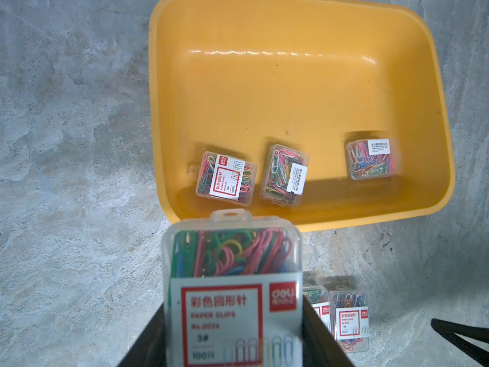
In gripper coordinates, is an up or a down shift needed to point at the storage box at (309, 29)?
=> Up.
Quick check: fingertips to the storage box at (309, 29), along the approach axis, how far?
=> 268 millimetres.
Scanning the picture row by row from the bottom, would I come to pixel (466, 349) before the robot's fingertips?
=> Yes.
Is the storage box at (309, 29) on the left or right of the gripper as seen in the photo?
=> Right.
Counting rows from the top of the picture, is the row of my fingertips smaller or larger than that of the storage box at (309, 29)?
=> Larger.
